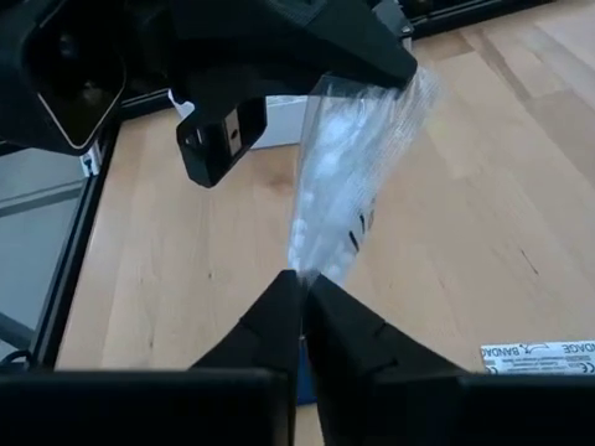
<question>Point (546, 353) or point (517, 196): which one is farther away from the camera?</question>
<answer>point (517, 196)</answer>
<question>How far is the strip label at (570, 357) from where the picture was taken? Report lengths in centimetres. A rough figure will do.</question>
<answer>27</answer>
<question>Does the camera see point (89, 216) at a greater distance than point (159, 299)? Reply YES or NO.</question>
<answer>YES</answer>
